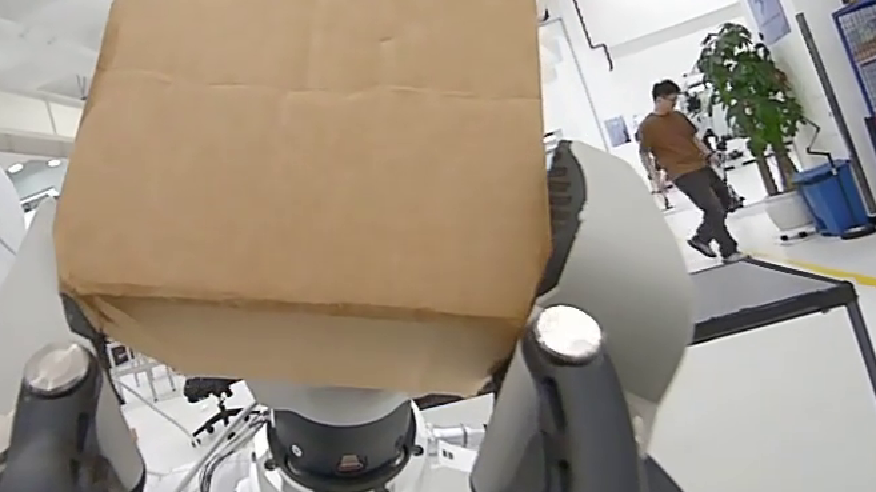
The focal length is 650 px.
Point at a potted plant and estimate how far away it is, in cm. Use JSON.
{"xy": [746, 84], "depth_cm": 468.1}
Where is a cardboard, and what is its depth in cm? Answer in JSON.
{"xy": [307, 182], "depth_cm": 10.8}
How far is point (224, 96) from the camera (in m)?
0.114
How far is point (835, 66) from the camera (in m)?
4.131
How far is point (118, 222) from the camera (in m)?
0.102
